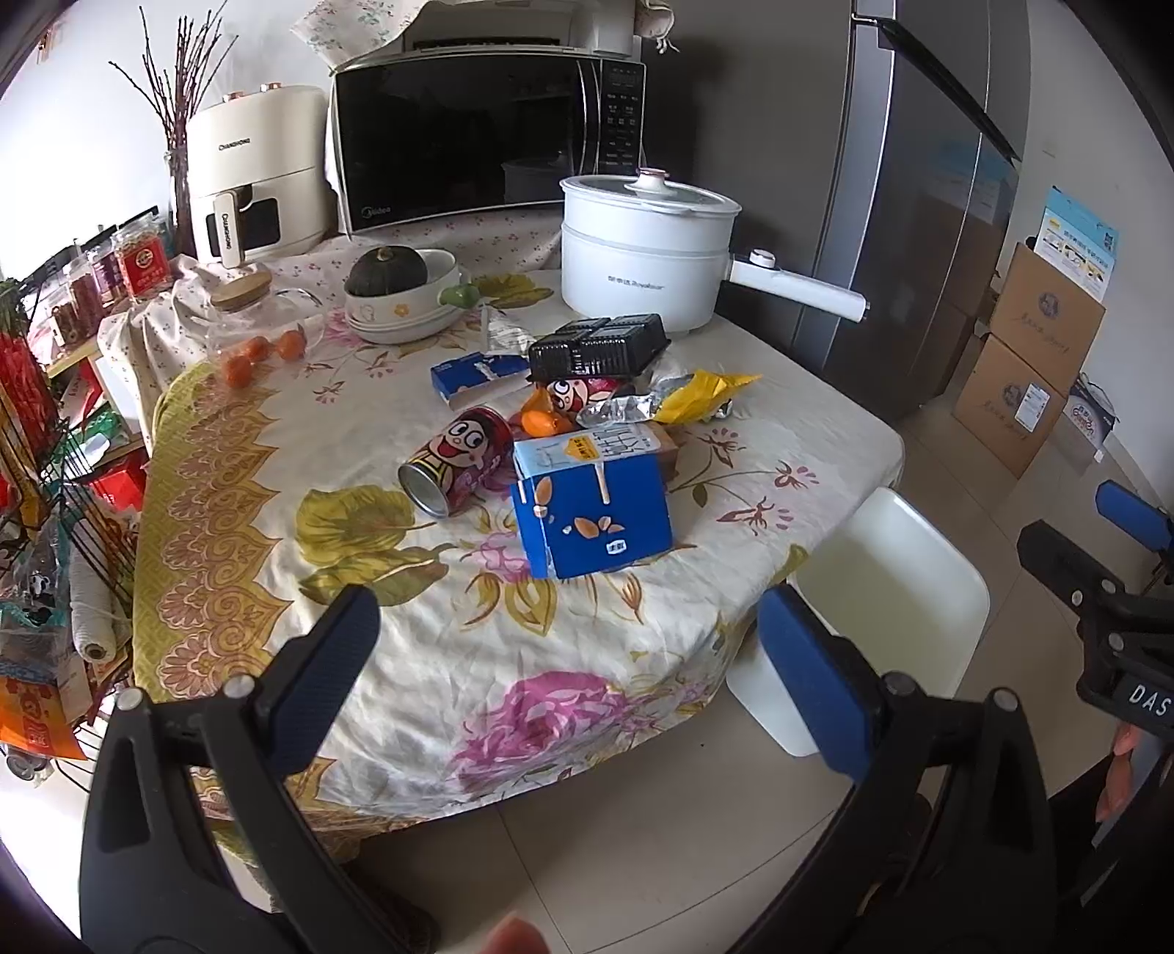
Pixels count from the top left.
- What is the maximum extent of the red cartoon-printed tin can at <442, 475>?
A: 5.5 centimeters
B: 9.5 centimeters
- B
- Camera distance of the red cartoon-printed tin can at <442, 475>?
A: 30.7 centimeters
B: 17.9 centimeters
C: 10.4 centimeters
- A
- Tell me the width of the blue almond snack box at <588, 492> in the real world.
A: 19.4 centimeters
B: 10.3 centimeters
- B
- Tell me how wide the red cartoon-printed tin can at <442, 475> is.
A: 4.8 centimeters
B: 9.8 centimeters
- A
